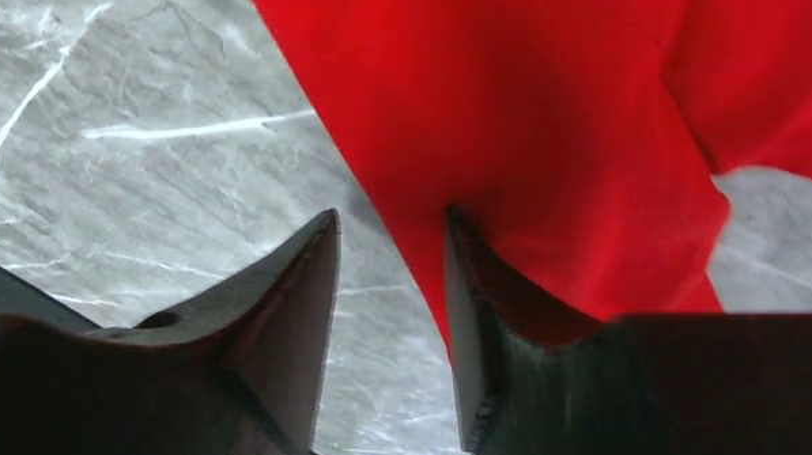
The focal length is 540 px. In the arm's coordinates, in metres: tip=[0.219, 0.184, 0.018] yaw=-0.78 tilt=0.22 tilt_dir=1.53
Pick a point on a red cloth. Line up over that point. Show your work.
Red cloth: pixel (540, 31)
Where the gripper would land: (391, 214)
Error right in the image ≈ 0.032 m
Error up in the image ≈ 0.063 m
Image right, in the arm's axes = (cos(yaw), sin(yaw)) = (cos(-0.78), sin(-0.78)) = (0.711, -0.703)
Image up, in the arm's axes = (-sin(yaw), cos(yaw)) = (0.703, 0.711)
Move = error right · image right + error up · image up = 0.032 · (0.711, -0.703) + 0.063 · (0.703, 0.711) = (0.067, 0.022) m
New position = tip + move = (0.219, 0.184) + (0.067, 0.022) = (0.286, 0.206) m
Length of the move = √(0.067² + 0.022²) = 0.071 m
Already lined up (within 0.02 m)? 0.071 ≥ 0.02, so no
